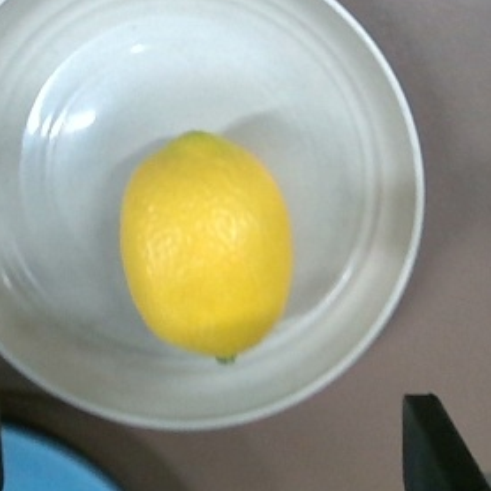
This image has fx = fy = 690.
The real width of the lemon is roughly 2.4 inches.
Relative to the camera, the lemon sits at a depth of 9.0 inches.
